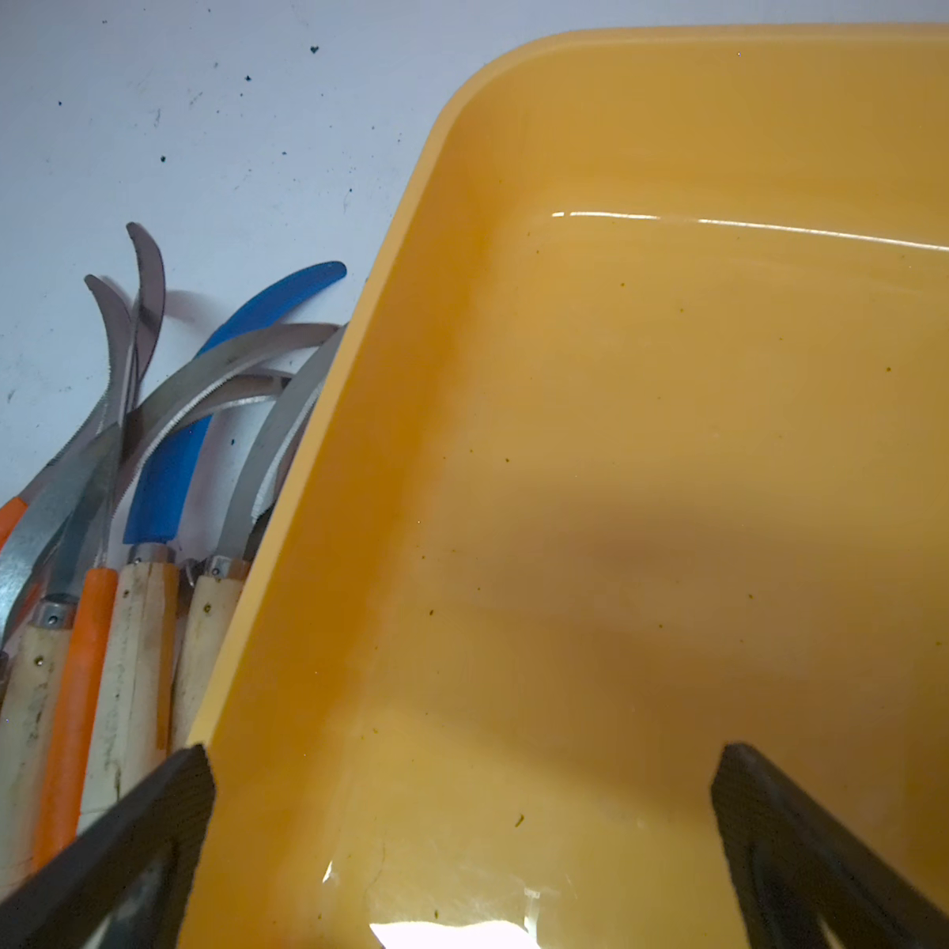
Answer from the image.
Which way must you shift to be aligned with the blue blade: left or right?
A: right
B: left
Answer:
B
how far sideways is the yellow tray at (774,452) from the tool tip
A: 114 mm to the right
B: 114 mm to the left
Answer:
A
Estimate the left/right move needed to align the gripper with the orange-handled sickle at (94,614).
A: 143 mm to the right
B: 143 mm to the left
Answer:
B
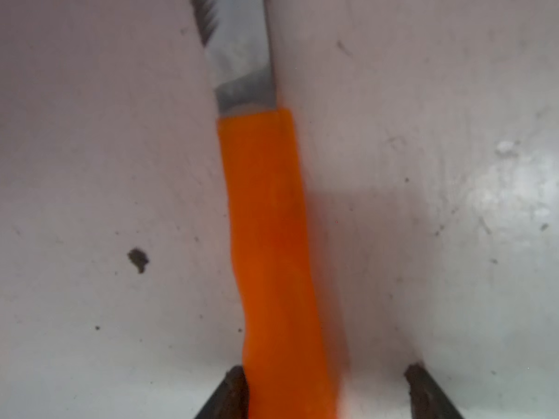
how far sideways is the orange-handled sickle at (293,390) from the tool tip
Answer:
8 mm to the left
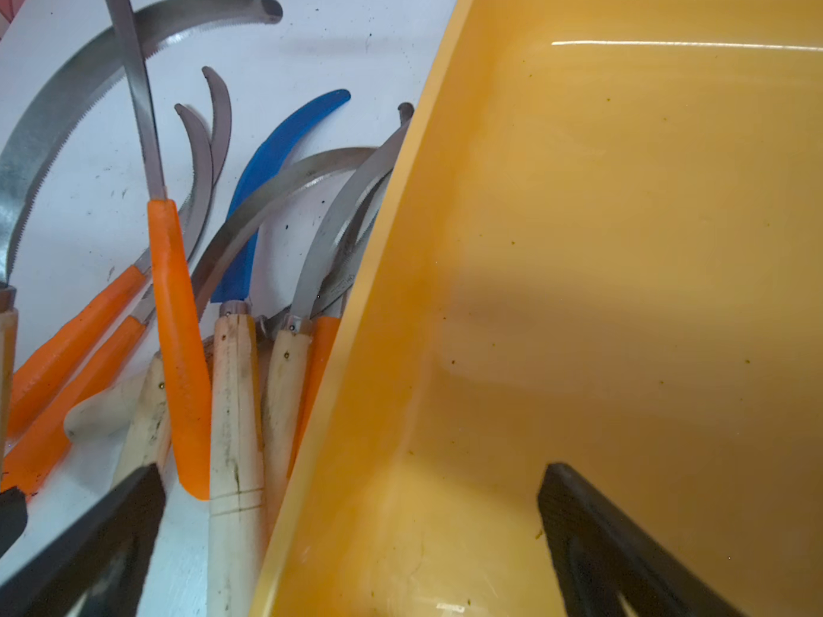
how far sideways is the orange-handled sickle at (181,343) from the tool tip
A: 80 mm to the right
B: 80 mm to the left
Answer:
B
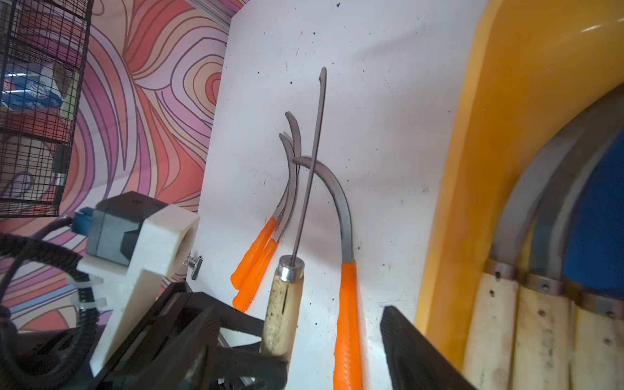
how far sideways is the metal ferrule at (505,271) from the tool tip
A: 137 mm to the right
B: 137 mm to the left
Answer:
A
